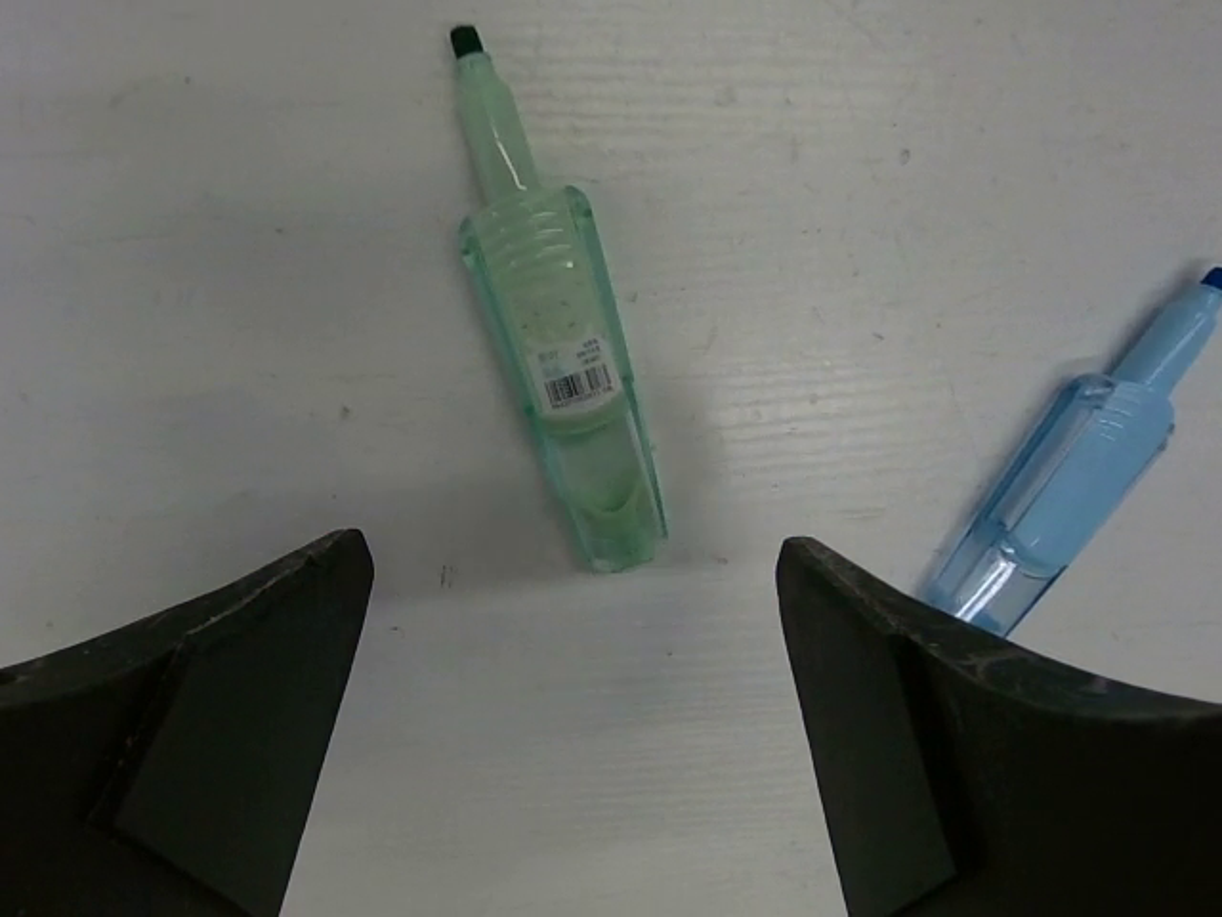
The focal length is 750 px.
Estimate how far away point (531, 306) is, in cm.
14.8
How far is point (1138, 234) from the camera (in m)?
0.169
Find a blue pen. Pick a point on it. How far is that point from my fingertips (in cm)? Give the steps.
Where the fingertips would meet: at (569, 550), depth ≈ 14.9 cm
Blue pen: at (1104, 428), depth ≈ 17.1 cm
Forward = object depth - fingertip depth = 17.1 - 14.9 = 2.2 cm
Right of the fingertips ≈ 12.3 cm
Down from the fingertips ≈ -2.5 cm
Total distance = sqrt(forward^2 + right^2 + down^2) = sqrt(2.2^2 + 12.3^2 + (-2.5)^2) = 12.7 cm
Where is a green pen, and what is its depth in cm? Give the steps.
Position in the image: (531, 249)
Edges: (487, 313), (608, 279)
Apparent size = sqrt((608 - 487)^2 + (313 - 279)^2) = 126 px
Real size ≈ 2.6 cm
Depth = focal length * real size / apparent size = 750 * 2.6 / 126 = 15.5 cm
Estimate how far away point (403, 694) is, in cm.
18.9
